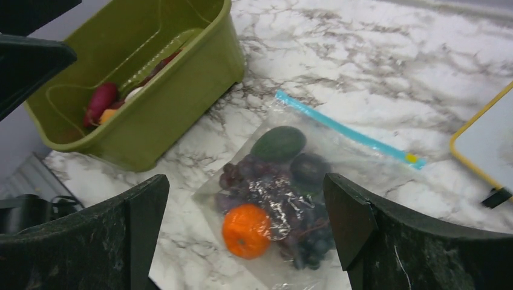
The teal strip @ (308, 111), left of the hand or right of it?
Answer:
right
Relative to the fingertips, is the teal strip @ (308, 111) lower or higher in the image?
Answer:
higher
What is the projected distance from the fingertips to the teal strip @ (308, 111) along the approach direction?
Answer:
approx. 27.8 centimeters
